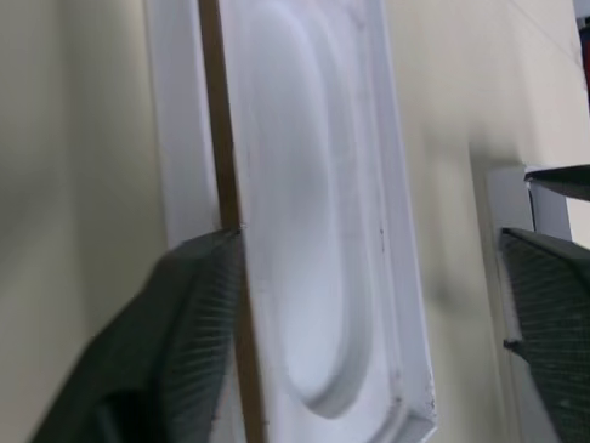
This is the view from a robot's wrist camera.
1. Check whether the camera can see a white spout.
No
2. Can you tell how far the point at 478,28 is from the camera? Roughly is fine. Write numbers in words.
Thirty-two centimetres
3. Where in the image can you see a white box?
166,103
4. The point at 582,185 — depth? Roughly is fine. Write numbers in words.
Eighteen centimetres
